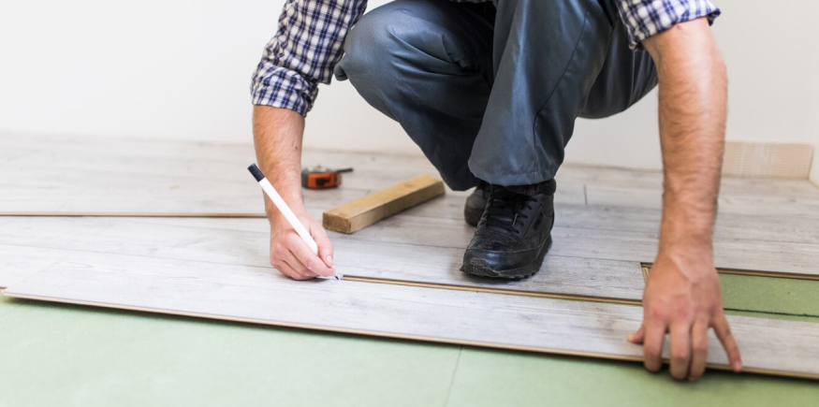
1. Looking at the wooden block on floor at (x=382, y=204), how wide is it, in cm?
Looks like 4.6 cm.
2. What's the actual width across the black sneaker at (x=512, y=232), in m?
Close to 0.112 m.
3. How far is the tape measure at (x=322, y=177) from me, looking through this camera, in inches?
Looks like 80.7 in.
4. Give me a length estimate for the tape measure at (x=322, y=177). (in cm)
Maybe 10.2 cm.
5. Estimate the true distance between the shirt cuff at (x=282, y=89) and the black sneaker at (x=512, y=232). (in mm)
It's about 405 mm.
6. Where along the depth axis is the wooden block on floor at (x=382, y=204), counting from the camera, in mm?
Roughly 1814 mm.
